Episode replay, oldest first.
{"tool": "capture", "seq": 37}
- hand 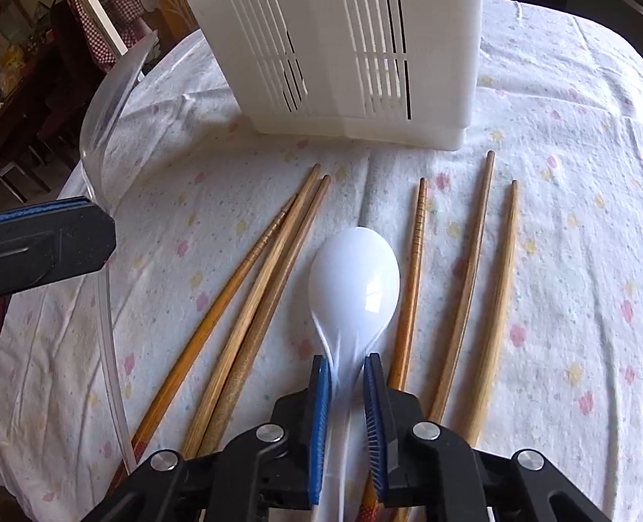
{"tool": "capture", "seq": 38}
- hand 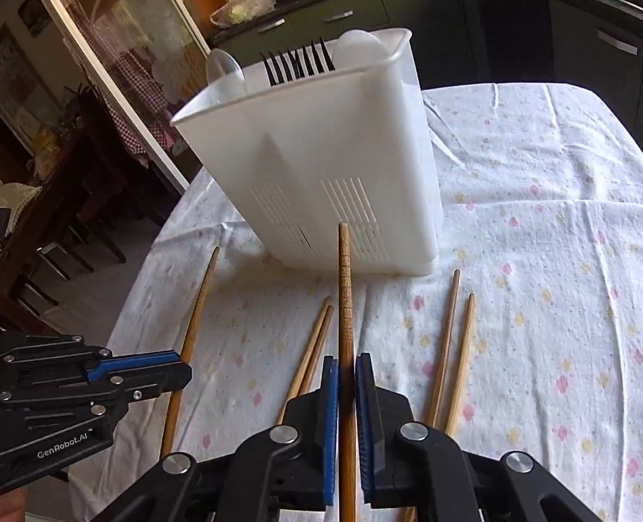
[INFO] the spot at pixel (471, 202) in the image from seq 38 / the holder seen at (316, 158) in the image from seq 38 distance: 0.151 m.
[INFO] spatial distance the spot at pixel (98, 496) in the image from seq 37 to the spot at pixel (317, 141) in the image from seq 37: 0.236 m.
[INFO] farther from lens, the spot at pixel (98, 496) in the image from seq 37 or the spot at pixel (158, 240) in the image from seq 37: The spot at pixel (158, 240) in the image from seq 37.
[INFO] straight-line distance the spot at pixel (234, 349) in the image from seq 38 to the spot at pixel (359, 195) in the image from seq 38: 0.159 m.
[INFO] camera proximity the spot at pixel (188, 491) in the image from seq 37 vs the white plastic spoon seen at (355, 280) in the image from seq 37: The spot at pixel (188, 491) in the image from seq 37.
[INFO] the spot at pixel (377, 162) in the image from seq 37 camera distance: 0.172 m.
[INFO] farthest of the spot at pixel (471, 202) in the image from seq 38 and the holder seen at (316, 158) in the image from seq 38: The spot at pixel (471, 202) in the image from seq 38.
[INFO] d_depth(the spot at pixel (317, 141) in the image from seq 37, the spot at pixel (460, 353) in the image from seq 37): 0.070 m.
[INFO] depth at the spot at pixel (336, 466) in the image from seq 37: 0.107 m.
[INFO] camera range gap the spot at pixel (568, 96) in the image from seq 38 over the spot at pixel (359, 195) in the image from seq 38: 0.120 m.
